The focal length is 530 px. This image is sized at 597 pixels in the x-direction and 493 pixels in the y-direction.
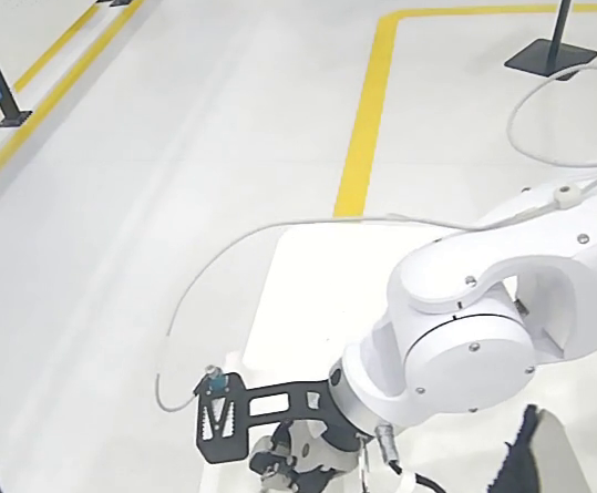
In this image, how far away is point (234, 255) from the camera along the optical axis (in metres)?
1.767

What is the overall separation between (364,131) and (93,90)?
1.487m

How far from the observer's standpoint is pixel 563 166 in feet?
6.536

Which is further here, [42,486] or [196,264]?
[196,264]

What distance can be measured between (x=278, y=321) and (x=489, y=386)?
40.1cm

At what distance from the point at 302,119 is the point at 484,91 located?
2.415 ft

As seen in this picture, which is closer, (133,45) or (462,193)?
(462,193)

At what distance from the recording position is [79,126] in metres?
2.566

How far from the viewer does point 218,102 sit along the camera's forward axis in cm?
257.8

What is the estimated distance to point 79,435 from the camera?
1.268 metres

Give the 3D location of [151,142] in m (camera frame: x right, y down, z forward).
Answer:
(-0.638, -0.449, 2.380)

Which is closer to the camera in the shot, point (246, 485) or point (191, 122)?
point (246, 485)

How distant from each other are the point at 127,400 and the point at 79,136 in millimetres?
1561

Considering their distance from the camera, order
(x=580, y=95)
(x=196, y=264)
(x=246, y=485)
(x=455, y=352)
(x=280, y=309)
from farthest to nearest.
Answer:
(x=580, y=95) → (x=196, y=264) → (x=280, y=309) → (x=246, y=485) → (x=455, y=352)

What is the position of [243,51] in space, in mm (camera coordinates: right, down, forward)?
(-291, -978, 2949)

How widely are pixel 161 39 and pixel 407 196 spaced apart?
2.004 m

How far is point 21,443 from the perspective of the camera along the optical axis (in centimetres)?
125.8

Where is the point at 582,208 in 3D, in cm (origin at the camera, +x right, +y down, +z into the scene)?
(16.7, -2.1, 34.5)

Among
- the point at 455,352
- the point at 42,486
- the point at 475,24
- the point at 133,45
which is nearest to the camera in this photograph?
the point at 455,352

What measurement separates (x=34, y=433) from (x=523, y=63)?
240.7cm

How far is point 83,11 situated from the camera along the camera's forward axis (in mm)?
3343

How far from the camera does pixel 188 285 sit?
1671 mm

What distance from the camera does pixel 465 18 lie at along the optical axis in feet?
9.667
